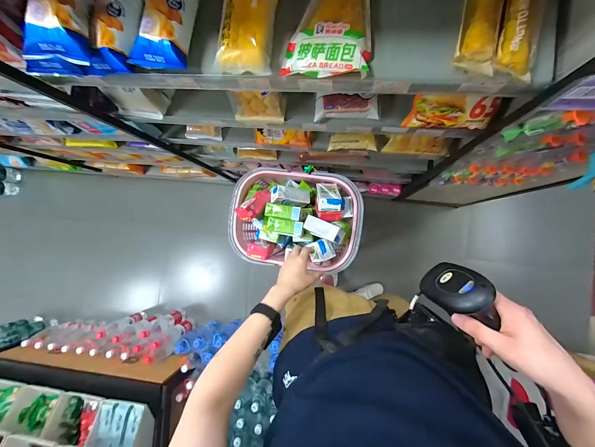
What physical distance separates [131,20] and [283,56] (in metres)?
0.273

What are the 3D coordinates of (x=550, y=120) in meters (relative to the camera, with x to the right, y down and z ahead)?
(0.344, -0.141, 0.346)

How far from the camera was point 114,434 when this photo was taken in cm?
106.2

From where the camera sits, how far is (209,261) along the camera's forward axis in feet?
5.566

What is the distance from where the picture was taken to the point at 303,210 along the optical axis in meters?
0.806

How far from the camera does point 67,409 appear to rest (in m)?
1.143

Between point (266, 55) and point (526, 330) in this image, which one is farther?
point (266, 55)

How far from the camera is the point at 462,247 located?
1.464 m

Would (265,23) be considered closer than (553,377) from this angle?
No

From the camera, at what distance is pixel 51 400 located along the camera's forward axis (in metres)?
1.204

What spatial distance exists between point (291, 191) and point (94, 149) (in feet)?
3.467

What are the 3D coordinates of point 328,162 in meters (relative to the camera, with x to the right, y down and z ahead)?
(0.115, -0.225, 0.939)

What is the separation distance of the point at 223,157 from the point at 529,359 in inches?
40.41

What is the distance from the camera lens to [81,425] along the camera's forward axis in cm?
114.4

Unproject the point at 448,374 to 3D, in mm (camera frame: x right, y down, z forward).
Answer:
(220, 219, 369)

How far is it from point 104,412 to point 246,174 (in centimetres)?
121.4

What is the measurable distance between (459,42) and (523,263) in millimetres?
1564

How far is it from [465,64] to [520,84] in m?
0.080

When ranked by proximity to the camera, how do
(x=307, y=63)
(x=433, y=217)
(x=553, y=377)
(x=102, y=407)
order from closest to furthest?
(x=553, y=377)
(x=307, y=63)
(x=102, y=407)
(x=433, y=217)

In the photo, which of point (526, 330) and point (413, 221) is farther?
point (413, 221)

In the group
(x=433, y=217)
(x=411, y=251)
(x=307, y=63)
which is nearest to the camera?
(x=307, y=63)

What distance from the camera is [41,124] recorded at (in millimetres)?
842

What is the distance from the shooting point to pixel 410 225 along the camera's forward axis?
65.98 inches
